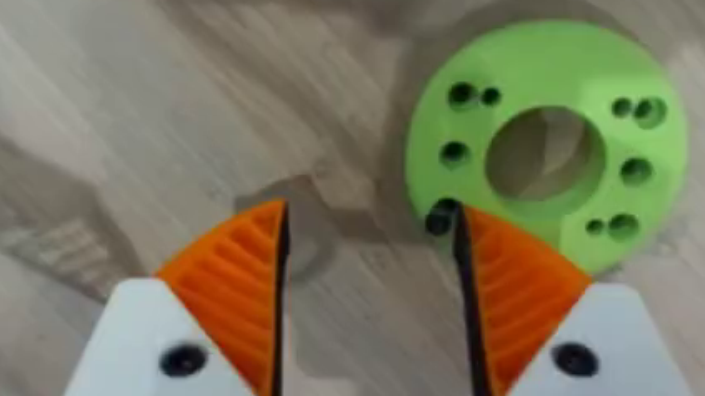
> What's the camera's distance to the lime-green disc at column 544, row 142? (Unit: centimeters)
Approx. 21.0cm.
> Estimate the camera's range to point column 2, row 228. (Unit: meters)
Approx. 0.239m.
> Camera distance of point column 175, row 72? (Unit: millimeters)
Approx. 215mm.
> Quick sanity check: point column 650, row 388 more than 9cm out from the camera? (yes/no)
Yes.
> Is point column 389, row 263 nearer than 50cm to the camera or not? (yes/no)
Yes.
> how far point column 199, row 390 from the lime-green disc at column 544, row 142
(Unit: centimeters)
Approx. 14.0cm.
